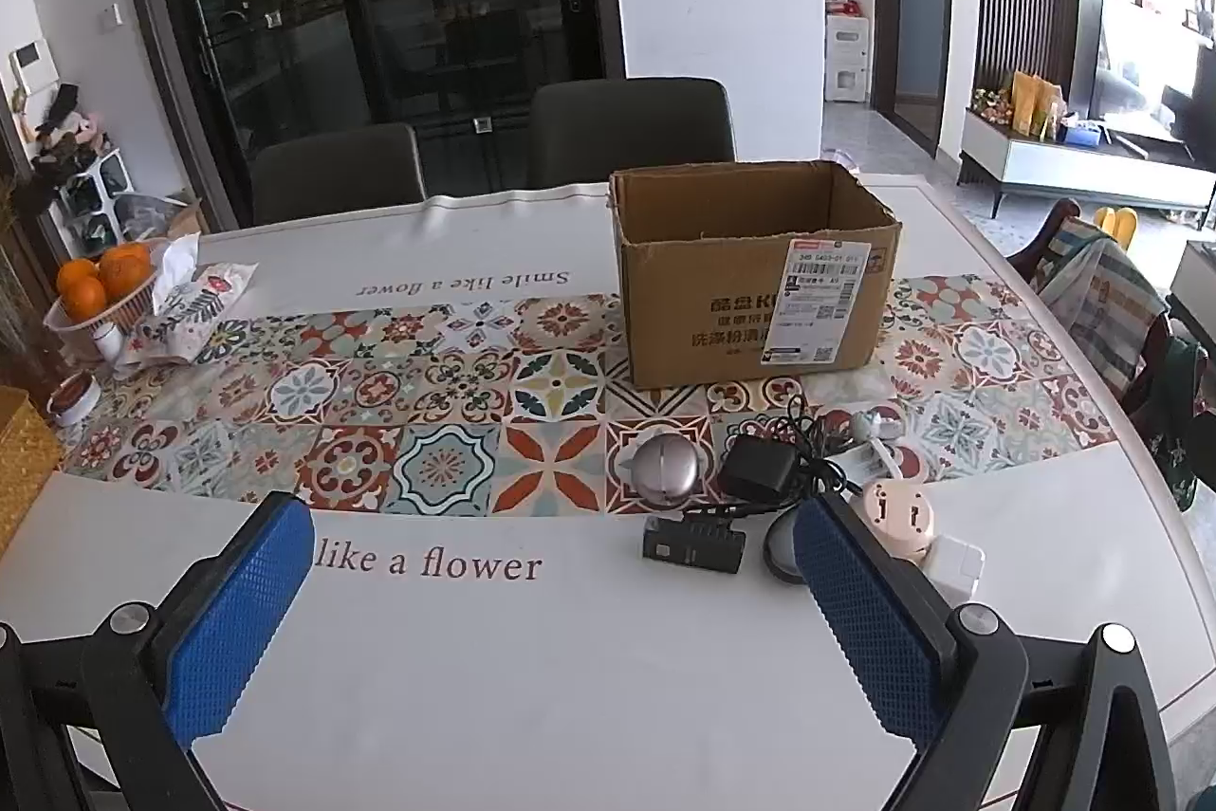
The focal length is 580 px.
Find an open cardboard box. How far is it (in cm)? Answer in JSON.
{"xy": [750, 285], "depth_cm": 43.6}
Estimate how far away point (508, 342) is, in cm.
59.9
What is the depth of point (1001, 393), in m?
0.44
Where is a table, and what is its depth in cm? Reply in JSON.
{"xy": [523, 711], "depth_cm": 30.6}
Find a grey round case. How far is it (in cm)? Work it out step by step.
Pixel: (665, 467)
Opposite edges: (635, 453), (697, 484)
Size in the image = √((697 - 635)² + (484 - 453)²) = 69 px
Real size ≈ 5.2 cm
Distance = focal length · real size / size in the image = 580 · 5.2 / 69 = 43.7 cm
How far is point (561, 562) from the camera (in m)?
0.39
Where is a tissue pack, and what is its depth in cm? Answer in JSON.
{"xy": [186, 308], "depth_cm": 64.8}
